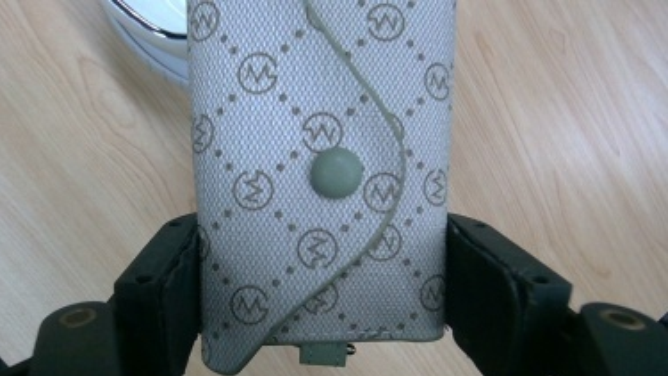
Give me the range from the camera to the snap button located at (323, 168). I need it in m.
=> 0.080 meters
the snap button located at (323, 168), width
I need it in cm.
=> 1.0 centimeters
